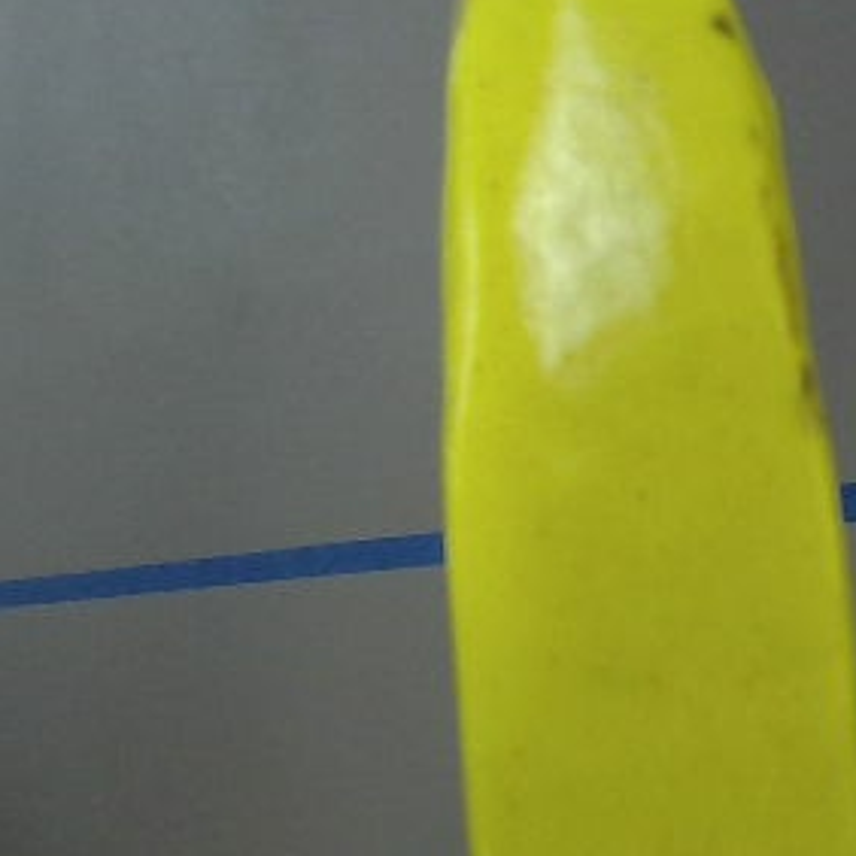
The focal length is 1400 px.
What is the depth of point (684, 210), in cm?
10.4
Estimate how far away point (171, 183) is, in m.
0.497
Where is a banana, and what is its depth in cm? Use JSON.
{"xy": [675, 848], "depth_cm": 9.9}
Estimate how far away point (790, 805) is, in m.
0.099
